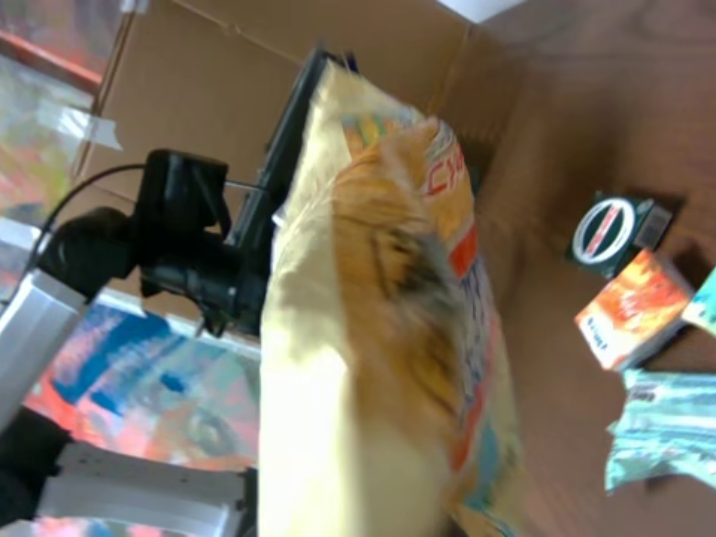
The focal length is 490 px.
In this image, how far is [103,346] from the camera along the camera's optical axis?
1030mm

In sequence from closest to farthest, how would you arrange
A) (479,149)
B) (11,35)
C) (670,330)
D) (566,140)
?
(670,330) < (566,140) < (479,149) < (11,35)

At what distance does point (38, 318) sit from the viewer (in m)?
0.404

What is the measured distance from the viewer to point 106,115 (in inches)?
35.58

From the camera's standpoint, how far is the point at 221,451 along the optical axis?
45.43 inches

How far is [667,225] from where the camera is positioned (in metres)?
0.371

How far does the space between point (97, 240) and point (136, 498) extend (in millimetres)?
272

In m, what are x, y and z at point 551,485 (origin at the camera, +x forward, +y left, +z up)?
(0.375, -0.147, -0.166)

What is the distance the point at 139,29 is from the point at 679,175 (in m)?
0.905

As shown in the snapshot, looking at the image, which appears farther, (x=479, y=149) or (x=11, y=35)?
(x=11, y=35)

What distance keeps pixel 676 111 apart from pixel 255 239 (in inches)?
14.81

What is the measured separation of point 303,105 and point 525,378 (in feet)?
1.279

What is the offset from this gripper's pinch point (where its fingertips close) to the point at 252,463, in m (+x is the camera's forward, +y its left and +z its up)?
(1.077, 0.253, -0.442)

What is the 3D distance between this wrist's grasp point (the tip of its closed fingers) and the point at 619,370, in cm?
31.2

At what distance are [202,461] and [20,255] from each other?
619 mm

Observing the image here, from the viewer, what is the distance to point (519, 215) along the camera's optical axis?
558 mm

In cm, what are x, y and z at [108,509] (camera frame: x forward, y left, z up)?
(47.0, 25.0, -24.1)

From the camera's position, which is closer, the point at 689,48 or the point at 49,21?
the point at 689,48

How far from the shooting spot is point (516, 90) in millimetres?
690

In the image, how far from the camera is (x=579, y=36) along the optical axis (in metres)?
0.591

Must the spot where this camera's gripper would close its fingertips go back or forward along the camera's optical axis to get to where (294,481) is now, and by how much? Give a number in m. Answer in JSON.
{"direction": "back", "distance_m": 0.033}

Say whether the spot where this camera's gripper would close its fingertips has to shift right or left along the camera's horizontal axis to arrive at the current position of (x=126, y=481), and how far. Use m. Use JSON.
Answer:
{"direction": "left", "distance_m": 0.234}

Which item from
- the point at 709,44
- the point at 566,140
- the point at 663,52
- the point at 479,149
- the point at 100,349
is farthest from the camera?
the point at 100,349

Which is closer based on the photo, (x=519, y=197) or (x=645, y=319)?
(x=645, y=319)

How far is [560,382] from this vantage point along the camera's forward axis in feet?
1.335

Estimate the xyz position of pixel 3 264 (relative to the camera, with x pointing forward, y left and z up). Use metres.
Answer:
(0.945, 0.723, 0.007)

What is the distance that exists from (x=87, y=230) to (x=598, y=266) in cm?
41.4
